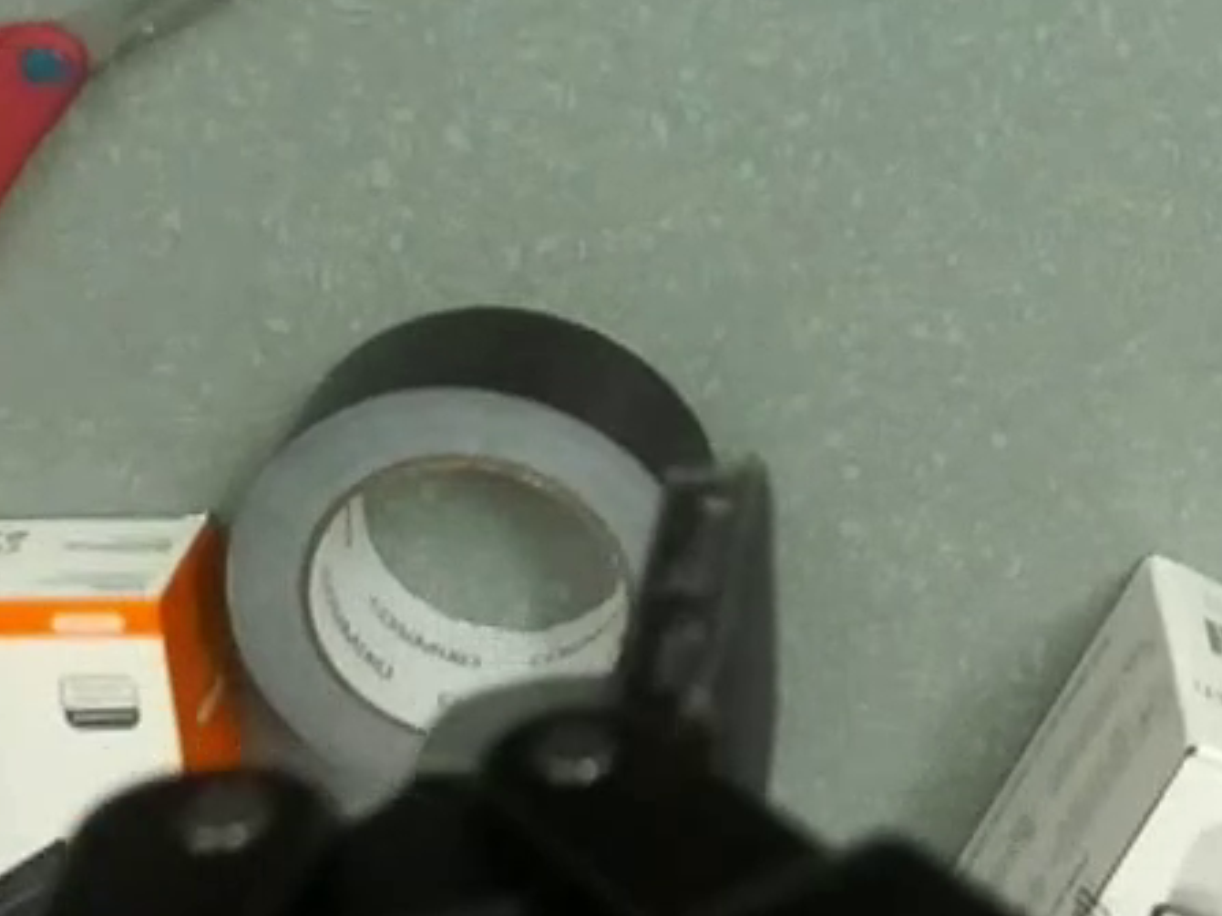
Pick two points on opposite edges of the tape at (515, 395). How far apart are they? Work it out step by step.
Actual span: about 12.2 cm
Opposite edges: (238, 647), (678, 398)
Span in pixels = sqrt((678 - 238)^2 + (647 - 398)^2) = 506 px
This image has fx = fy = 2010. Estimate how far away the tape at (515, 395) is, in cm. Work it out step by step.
Depth = focal length * actual span / span in pixels = 2010 * 12.2 / 506 = 48.5 cm
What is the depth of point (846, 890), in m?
0.096
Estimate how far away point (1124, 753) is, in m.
0.492
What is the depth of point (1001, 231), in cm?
50.9
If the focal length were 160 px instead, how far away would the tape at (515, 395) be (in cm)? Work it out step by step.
Depth = focal length * actual span / span in pixels = 160 * 12.2 / 506 = 3.9 cm
